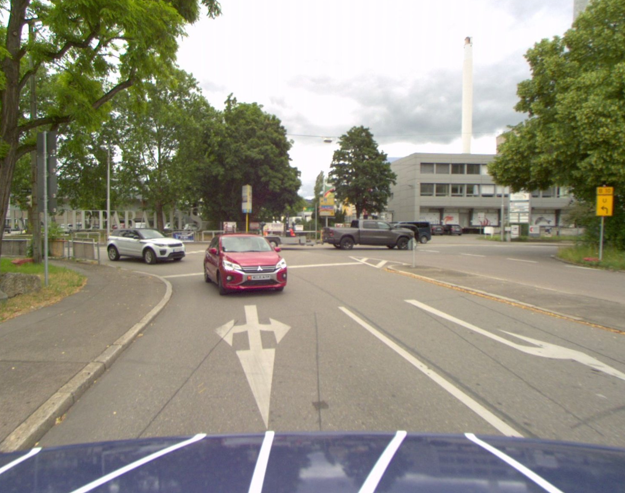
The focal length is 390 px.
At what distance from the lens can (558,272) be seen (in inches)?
664

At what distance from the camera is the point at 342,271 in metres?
15.3

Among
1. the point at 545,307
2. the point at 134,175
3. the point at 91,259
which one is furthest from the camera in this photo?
the point at 134,175

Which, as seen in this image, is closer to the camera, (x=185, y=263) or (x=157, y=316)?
(x=157, y=316)

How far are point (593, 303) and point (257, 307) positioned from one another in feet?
25.1

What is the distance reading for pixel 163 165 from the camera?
3506 centimetres

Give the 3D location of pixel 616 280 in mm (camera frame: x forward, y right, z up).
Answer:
(14508, 10172, -1146)

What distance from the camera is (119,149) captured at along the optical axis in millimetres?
36327

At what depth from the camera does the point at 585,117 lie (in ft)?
59.5

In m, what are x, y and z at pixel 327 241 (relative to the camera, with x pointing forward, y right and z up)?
(24.66, 0.76, 0.33)

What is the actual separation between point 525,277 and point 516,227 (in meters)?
34.1

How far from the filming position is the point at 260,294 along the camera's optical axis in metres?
9.69

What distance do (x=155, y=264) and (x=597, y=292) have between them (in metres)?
15.7

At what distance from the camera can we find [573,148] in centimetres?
2004

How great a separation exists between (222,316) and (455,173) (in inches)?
2426

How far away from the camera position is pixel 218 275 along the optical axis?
9045mm

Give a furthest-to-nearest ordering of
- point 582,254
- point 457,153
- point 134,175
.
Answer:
point 457,153 > point 134,175 > point 582,254

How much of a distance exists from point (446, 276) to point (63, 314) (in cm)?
1101

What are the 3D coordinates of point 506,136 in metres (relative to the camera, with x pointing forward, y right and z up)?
(24.87, 11.50, 6.72)

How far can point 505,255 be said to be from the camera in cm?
2512

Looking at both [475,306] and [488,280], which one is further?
[488,280]

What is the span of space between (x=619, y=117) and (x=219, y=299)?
1878 cm

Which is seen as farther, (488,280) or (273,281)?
(488,280)
